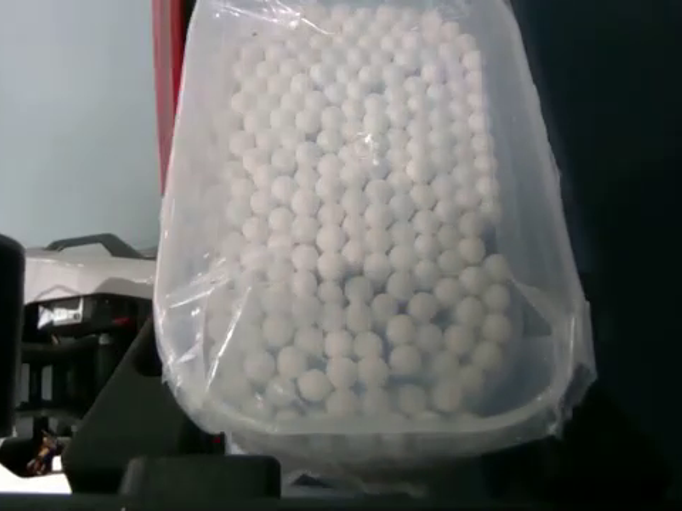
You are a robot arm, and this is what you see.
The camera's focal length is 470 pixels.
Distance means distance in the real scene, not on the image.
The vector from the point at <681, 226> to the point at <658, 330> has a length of 3.7 cm.
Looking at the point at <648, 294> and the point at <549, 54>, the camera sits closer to the point at <648, 294>.
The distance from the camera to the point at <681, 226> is 16.8 cm.
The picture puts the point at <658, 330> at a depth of 16.1 cm.
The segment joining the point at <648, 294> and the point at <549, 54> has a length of 10.5 cm.
